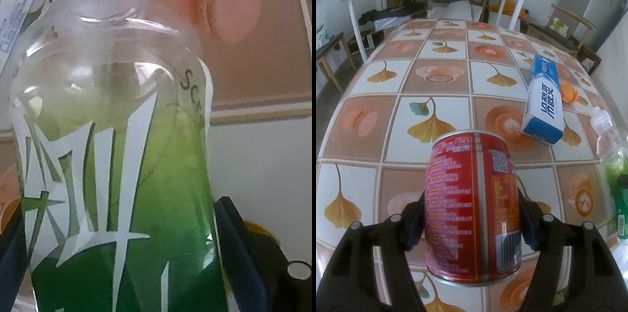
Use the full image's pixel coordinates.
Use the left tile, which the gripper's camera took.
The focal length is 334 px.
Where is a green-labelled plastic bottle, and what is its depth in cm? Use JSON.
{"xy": [114, 190], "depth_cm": 9.0}
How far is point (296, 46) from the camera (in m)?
0.118
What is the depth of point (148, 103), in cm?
9.6
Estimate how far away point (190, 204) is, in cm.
9.2
